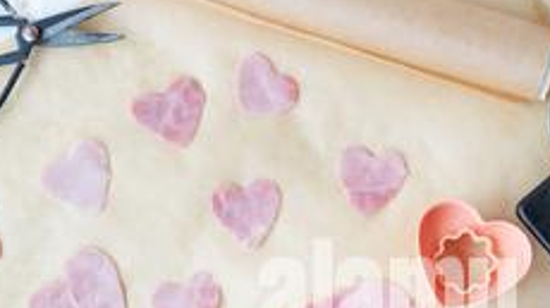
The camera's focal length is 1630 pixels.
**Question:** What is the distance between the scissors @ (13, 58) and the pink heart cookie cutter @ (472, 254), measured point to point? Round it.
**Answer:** 27 cm

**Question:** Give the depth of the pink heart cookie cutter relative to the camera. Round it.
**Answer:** 90 cm

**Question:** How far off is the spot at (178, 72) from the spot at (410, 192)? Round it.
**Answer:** 14 cm

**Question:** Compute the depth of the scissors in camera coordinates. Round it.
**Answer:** 88 cm

